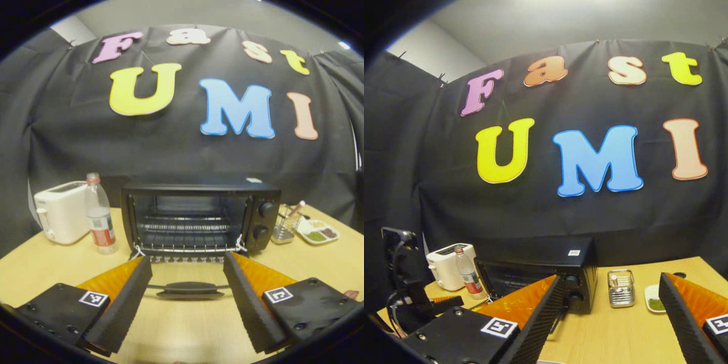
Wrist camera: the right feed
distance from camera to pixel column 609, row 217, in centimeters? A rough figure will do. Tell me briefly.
The range from the camera to pixel column 609, row 217 is 71 cm.
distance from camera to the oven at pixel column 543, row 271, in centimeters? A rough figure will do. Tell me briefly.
The range from the camera to the oven at pixel column 543, row 271 is 43 cm.
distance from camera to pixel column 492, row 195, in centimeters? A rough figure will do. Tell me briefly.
The range from the camera to pixel column 492, row 195 is 89 cm.
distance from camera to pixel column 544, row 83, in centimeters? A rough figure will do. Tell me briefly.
The range from the camera to pixel column 544, row 83 is 86 cm.
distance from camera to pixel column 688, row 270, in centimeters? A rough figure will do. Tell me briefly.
The range from the camera to pixel column 688, row 270 is 47 cm.
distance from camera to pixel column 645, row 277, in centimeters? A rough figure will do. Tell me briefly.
The range from the camera to pixel column 645, row 277 is 52 cm.
